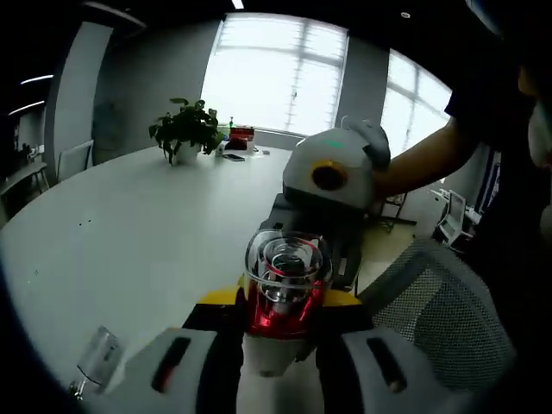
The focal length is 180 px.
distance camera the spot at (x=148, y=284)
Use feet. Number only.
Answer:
0.7
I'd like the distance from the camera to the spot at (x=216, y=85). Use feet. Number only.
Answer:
6.3
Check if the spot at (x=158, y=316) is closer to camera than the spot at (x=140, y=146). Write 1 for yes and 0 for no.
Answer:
1
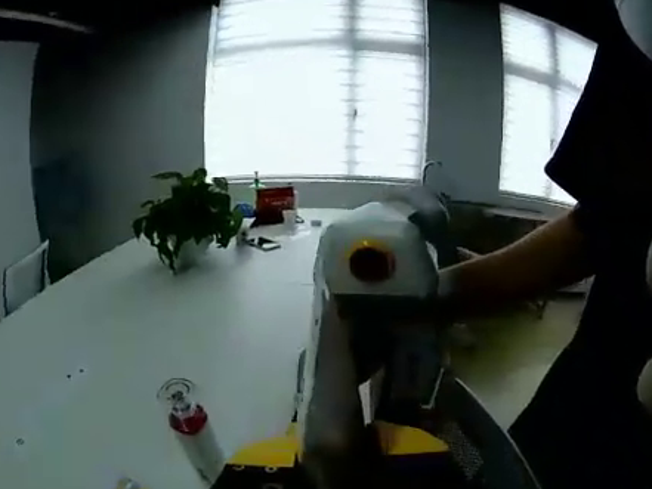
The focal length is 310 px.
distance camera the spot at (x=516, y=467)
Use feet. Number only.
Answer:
0.6
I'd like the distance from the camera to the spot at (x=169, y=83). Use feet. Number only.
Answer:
7.4
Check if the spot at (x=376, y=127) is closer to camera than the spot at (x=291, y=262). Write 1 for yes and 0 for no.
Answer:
0
